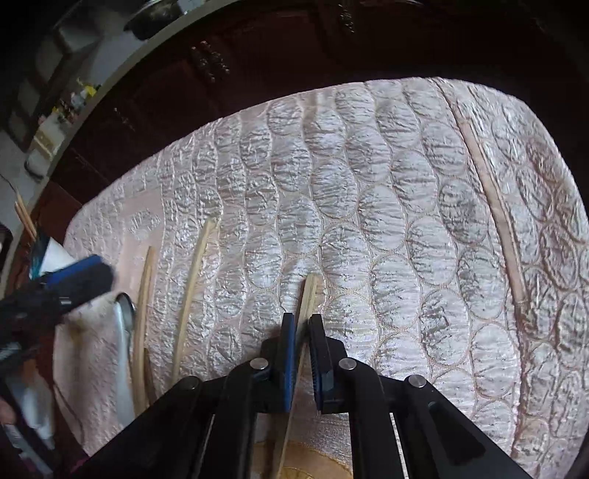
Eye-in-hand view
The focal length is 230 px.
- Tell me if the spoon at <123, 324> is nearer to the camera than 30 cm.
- Yes.
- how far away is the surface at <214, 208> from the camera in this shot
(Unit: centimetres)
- 18.5 cm.
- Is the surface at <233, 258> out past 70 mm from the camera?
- Yes.
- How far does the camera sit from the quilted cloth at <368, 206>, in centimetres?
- 13.9 cm.
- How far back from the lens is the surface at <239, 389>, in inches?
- 2.5 in.
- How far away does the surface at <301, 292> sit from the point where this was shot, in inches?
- 5.5 in.
